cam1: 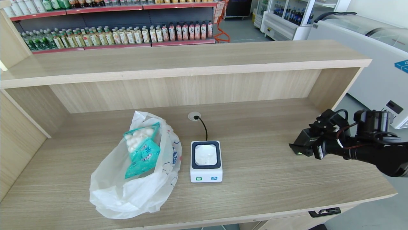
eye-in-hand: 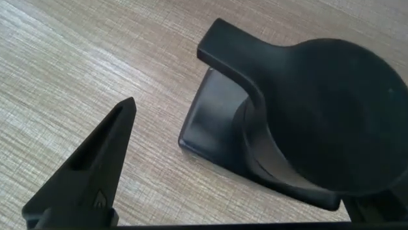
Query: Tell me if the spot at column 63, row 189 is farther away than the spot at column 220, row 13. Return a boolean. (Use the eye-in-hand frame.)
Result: False
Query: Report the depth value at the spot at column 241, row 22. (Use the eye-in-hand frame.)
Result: Approx. 19 cm
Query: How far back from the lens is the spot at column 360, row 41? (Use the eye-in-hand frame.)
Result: Approx. 19 cm
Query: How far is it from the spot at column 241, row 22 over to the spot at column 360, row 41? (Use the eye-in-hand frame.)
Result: Approx. 11 cm
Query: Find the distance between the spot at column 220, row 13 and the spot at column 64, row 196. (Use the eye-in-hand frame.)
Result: Approx. 18 cm
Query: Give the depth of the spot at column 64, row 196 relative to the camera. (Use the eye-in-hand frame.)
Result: Approx. 7 cm
